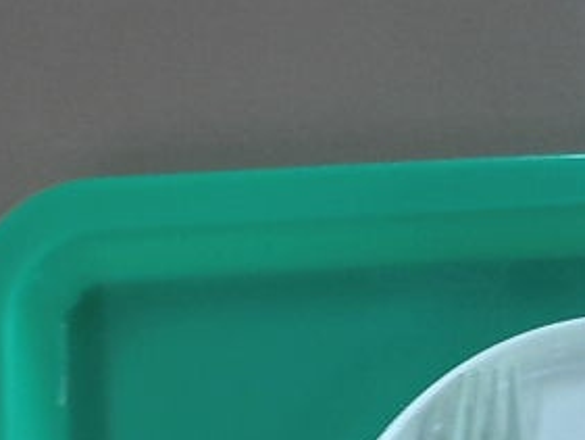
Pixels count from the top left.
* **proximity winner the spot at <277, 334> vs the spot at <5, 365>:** spot at <5, 365>
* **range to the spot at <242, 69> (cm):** 29.6
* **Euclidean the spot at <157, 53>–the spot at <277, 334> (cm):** 9.2
